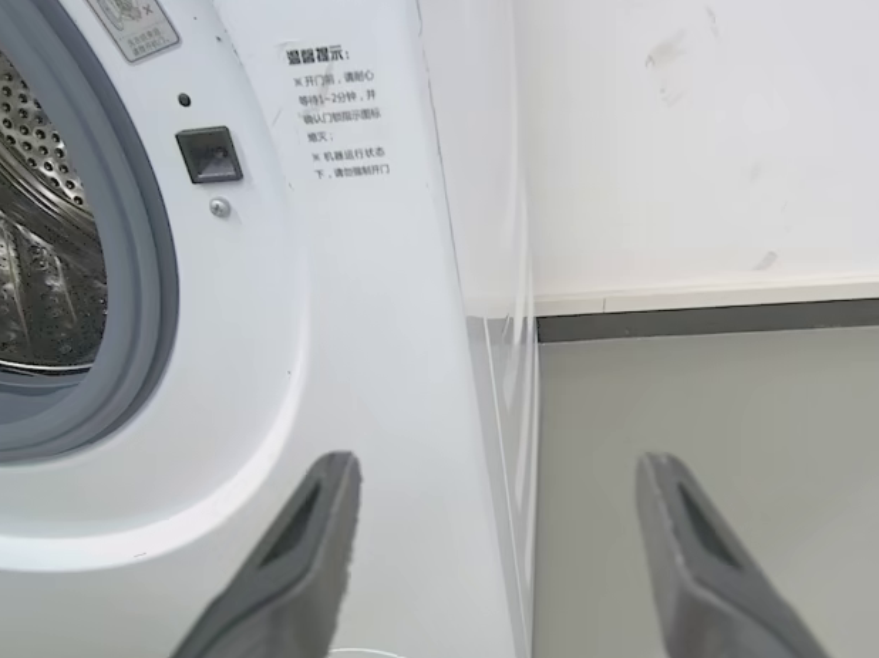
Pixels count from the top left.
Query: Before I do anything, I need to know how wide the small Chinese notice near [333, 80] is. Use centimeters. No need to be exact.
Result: Around 3 centimeters
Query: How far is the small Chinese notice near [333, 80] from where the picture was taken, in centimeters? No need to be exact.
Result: Around 25 centimeters
